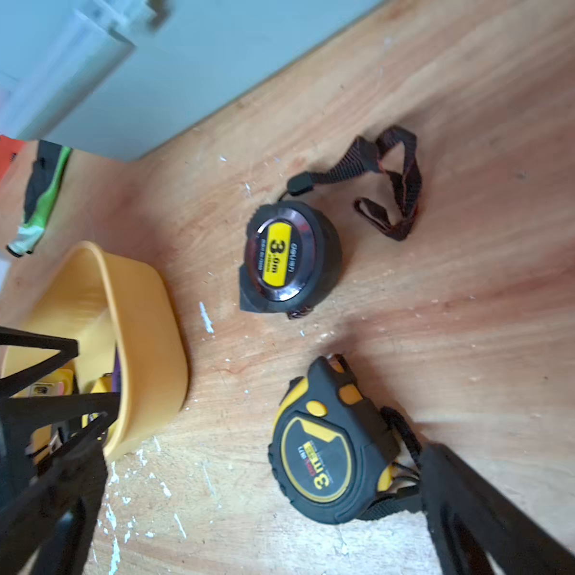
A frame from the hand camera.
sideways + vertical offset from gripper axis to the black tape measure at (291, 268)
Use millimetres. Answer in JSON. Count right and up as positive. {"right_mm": 12, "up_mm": 14}
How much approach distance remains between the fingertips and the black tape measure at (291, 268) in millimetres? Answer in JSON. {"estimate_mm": 100}
